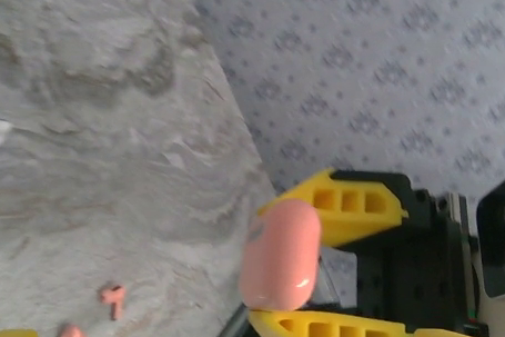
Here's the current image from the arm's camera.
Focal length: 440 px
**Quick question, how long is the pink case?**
43 mm, roughly.

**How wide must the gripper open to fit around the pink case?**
I'd estimate 30 mm.

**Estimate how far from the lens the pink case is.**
Depth: 163 mm.

